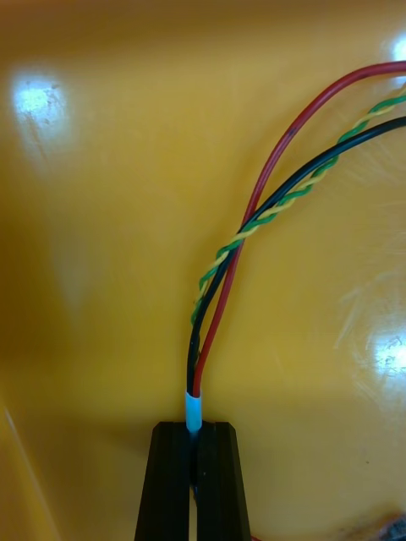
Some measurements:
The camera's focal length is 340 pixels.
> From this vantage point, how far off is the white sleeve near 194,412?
The camera is 94 millimeters from the white sleeve near 194,412.
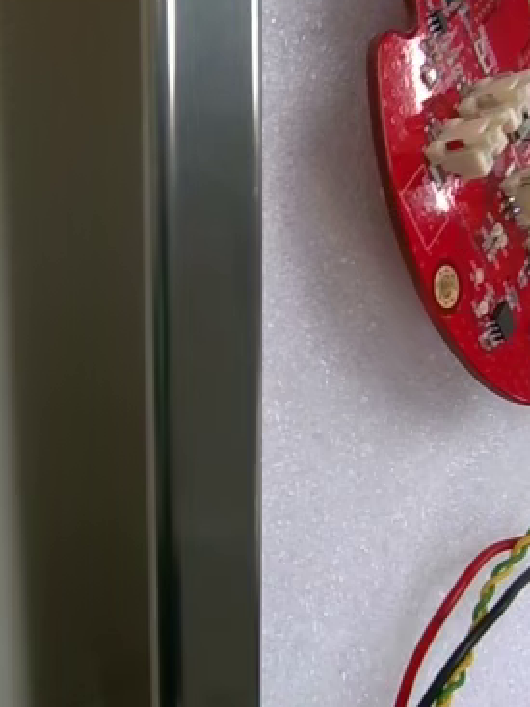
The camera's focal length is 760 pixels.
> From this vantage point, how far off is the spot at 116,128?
The camera is 99 millimeters from the spot at 116,128.
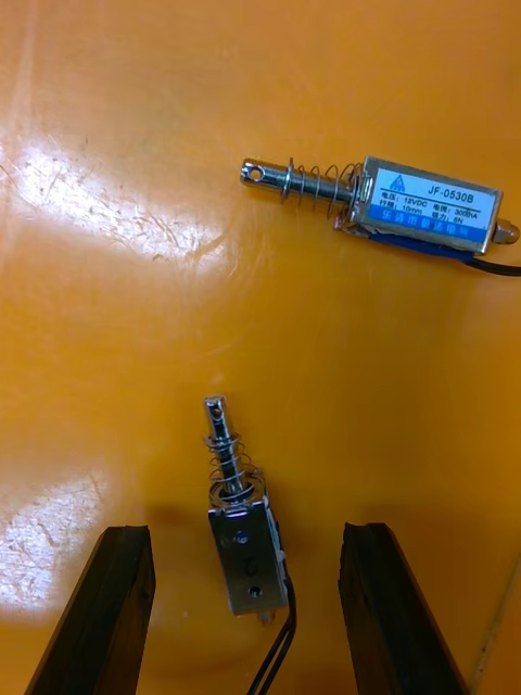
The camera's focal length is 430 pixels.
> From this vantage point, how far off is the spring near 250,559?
The camera is 100 millimeters from the spring near 250,559.
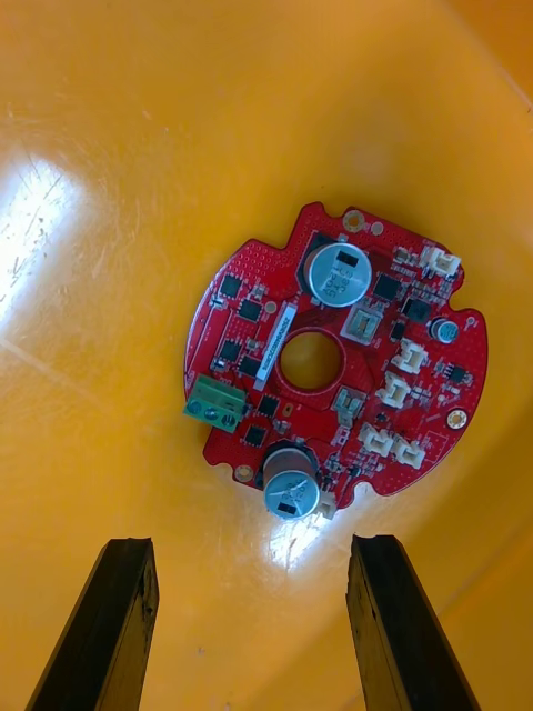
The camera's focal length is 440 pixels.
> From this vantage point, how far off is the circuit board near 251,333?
The camera is 129 millimeters from the circuit board near 251,333.
